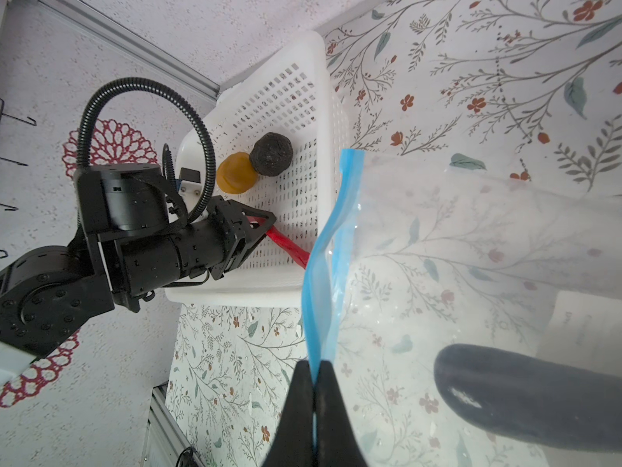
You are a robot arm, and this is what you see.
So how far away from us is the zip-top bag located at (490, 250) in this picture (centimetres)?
Roughly 21 centimetres from the viewpoint.
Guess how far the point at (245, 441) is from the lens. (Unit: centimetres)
Depth: 41 centimetres.
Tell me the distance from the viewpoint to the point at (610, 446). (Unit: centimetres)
Looks like 14 centimetres.
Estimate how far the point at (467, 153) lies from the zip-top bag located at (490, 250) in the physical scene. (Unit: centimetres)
Best guess: 9 centimetres.
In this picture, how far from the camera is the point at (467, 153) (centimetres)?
Close to 24 centimetres.
